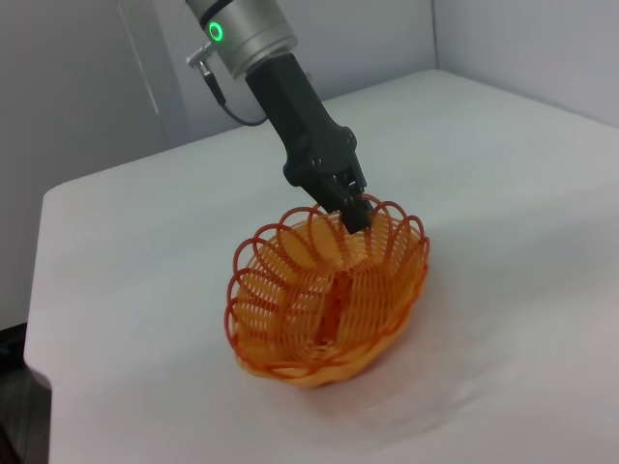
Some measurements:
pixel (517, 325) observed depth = 371 mm
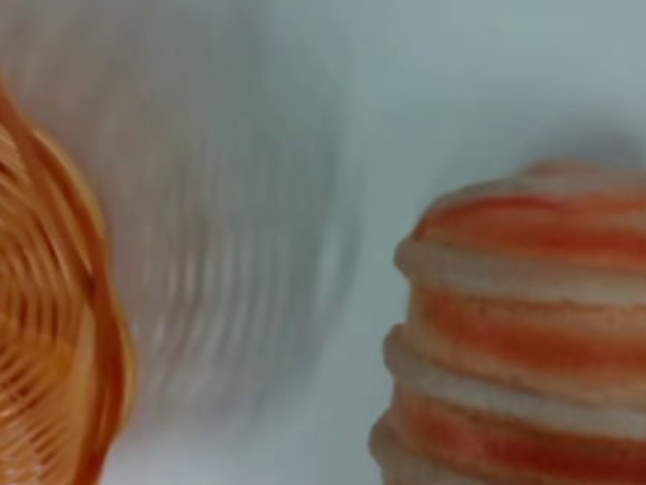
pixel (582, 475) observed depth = 152 mm
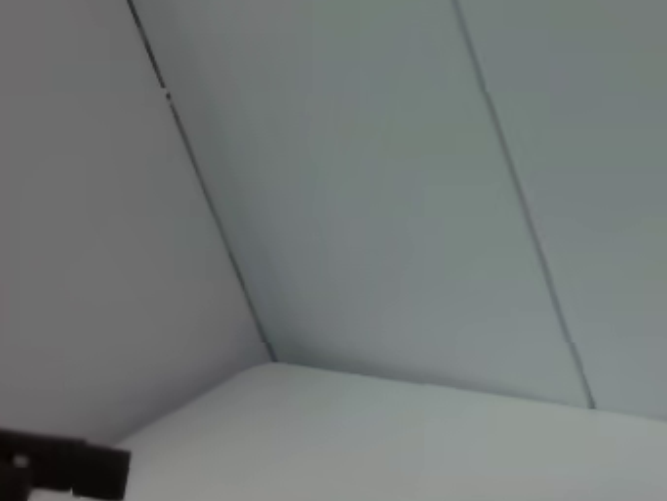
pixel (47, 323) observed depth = 887 mm
